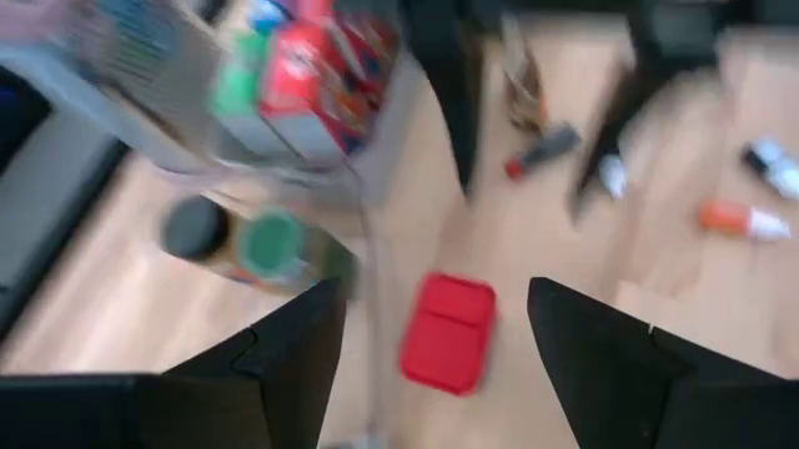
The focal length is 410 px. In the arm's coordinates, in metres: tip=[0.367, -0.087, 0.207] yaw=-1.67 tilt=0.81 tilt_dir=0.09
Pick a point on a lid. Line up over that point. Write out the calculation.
Lid: pixel (195, 230)
Where the gripper would land: (468, 360)
Gap right in the image ≈ -0.169 m
Gap up in the image ≈ 0.081 m
Image right, in the arm's axes = (cos(yaw), sin(yaw)) = (cos(-1.67), sin(-1.67)) = (-0.099, -0.995)
Image up, in the arm's axes = (-sin(yaw), cos(yaw)) = (0.995, -0.099)
Move = gap right × image right + gap up × image up = -0.169 × (-0.099, -0.995) + 0.081 × (0.995, -0.099) = (0.097, 0.160) m
New position = tip + move = (0.367, -0.087) + (0.097, 0.160) = (0.464, 0.073) m
Distance to move = √(0.097² + 0.160²) = 0.187 m
Lined up before moving (within 0.02 m)? 0.187 ≥ 0.02, so no
